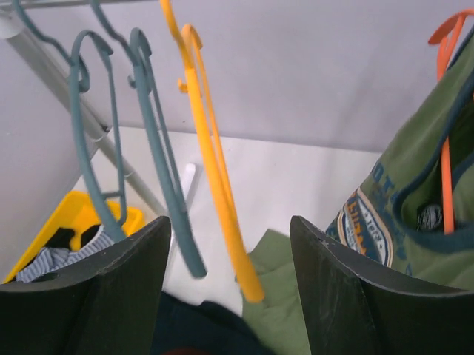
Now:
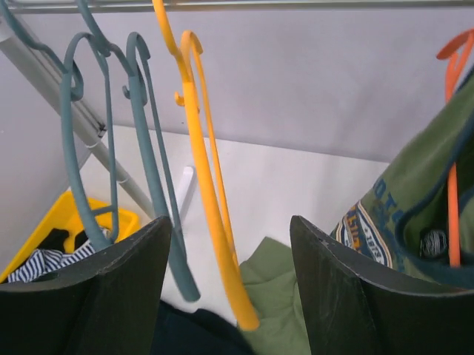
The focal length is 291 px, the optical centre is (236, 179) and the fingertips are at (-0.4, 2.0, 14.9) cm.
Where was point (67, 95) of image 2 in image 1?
[75, 86]
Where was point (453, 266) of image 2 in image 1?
[447, 233]
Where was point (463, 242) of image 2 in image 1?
[457, 214]
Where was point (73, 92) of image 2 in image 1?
[81, 84]
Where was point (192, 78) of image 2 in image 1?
[193, 65]
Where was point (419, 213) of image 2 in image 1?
[416, 190]
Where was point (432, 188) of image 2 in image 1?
[427, 164]
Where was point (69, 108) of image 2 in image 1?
[78, 99]
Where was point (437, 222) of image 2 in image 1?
[433, 198]
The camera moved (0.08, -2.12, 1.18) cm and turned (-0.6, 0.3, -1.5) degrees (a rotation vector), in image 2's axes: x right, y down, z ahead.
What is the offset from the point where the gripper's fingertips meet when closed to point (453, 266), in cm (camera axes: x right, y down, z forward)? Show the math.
Same point in image 1: (447, 233)
Lens distortion: small
Corrected for the turn = (447, 233) rotated by (0.6, -0.3, 1.5) degrees = (443, 235)
Disparity in y = 235 − 266 = -31 px
Pixels from centre = 235 − 179 = 56 px
Depth = (focal length × move down − pixels from centre × move ahead) ÷ disparity = (291 × (-2.12) − 56 × 1.18) ÷ (-31) = (-616.92 − 66.08) ÷ (-31) = -683 ÷ (-31) = 22.0 cm
Right of the camera ≈ 16.6 cm
Down from the camera ≈ 6.7 cm
From the fingertips = (right, down, depth) − fingertips = (16.6, 6.7, 22.0) − (-0.4, 2.0, 14.9) = (17.0, 4.7, 7.1) cm
Would the fingertips close on that exact spot? no
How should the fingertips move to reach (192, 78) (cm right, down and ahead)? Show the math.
Same point in image 1: (193, 65)
Lens distortion: small
Corrected for the turn = (193, 65) rotated by (0.6, -0.3, 1.5) degrees = (194, 60)
Disparity in y = 60 − 78 = -18 px
Pixels from centre = 60 − 179 = -119 px
Depth = (focal length × move down − pixels from centre × move ahead) ÷ disparity = (291 × (-2.12) − (-119) × 1.18) ÷ (-18) = (-616.92 − (-140.42)) ÷ (-18) = -476.5 ÷ (-18) = 26.5 cm
Right of the camera = (x − centre x) × depth ÷ focal length = (192 − 236) × 26.5 ÷ 291 = -4.0 cm
Down from the camera = (y − centre y) × depth ÷ focal length = (78 − 179) × 26.5 ÷ 291 = -9.2 cm
From the fingertips = (right, down, depth) − fingertips = (-4.0, -9.2, 26.5) − (-0.4, 2.0, 14.9) = (-3.6, -11.2, 11.6) cm
Would the fingertips close on that exact spot? no
